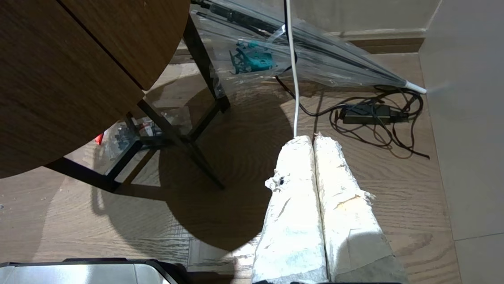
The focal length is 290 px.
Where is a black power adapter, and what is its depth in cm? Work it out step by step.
Pixel: (356, 113)
Opposite edges: (340, 114), (408, 114)
Span in the image = 408 - 340 = 68 px
Actual span: about 16.8 cm
Distance from the camera = focal length * actual span / span in the image = 290 * 16.8 / 68 = 71.6 cm
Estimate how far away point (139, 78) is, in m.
0.268
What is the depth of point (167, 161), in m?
0.720
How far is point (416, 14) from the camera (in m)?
0.668
